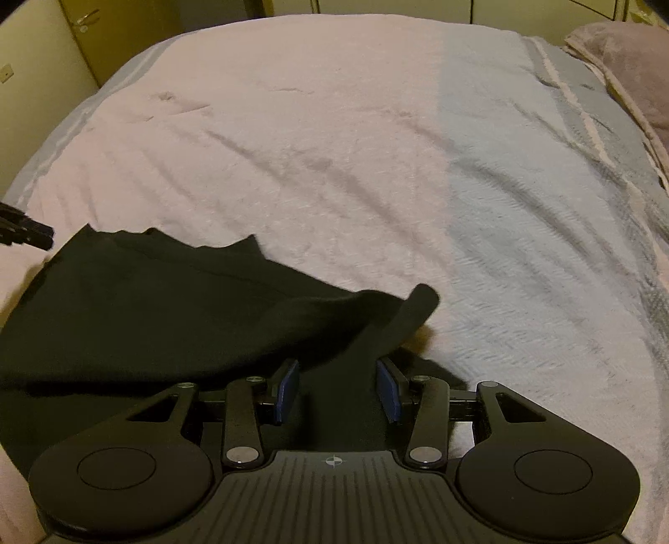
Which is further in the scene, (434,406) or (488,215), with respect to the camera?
(488,215)

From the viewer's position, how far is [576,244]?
221 millimetres

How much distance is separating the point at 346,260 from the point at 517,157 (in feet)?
0.79

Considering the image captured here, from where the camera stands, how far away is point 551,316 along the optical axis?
196mm

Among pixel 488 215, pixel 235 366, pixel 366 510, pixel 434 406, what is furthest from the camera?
pixel 488 215

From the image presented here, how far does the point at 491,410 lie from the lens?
69 millimetres

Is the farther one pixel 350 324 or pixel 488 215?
pixel 488 215

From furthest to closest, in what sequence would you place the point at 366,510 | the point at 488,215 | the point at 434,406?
1. the point at 488,215
2. the point at 434,406
3. the point at 366,510

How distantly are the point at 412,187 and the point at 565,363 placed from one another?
0.21m

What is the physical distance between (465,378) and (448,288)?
0.07 m

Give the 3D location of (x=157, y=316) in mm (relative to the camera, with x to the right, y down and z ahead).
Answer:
(-118, 23, 194)

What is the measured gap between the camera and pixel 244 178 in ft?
1.08

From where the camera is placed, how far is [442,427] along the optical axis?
6.6 centimetres

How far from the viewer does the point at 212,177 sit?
1.120ft

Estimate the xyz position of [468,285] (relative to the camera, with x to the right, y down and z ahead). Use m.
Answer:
(0.112, 0.002, 0.224)

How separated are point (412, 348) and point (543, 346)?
4.17 inches

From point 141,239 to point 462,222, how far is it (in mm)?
288

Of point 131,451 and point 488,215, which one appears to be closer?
point 131,451

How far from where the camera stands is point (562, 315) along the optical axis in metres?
0.20

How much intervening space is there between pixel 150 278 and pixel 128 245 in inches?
2.34

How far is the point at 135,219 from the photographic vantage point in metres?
0.33

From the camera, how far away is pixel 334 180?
30.3 cm

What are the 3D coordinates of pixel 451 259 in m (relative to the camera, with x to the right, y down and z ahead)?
(0.103, -0.019, 0.238)
